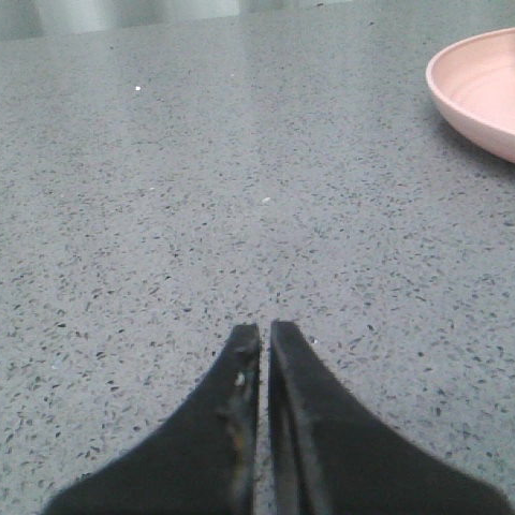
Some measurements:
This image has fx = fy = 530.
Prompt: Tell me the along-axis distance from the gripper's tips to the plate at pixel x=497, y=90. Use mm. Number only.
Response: 234

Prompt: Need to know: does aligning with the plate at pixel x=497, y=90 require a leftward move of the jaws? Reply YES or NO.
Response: NO

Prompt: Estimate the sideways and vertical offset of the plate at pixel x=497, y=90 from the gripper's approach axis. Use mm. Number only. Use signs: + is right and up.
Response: [147, 41]

